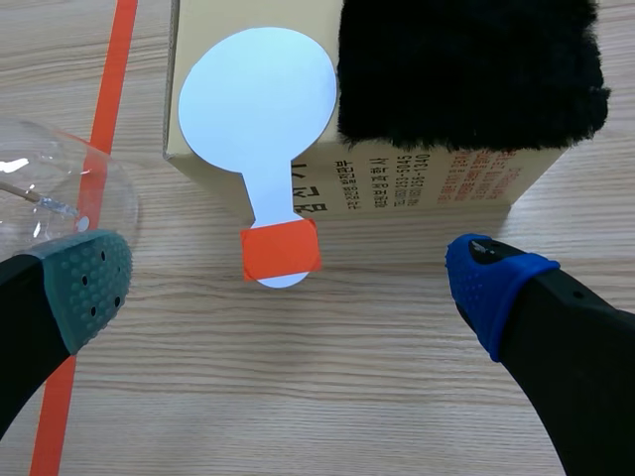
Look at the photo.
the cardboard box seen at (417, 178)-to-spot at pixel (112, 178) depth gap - 0.083 metres
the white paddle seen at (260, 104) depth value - 0.172 metres
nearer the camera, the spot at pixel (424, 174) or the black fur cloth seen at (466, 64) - the black fur cloth seen at (466, 64)
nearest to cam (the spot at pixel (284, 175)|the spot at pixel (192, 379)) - the spot at pixel (284, 175)
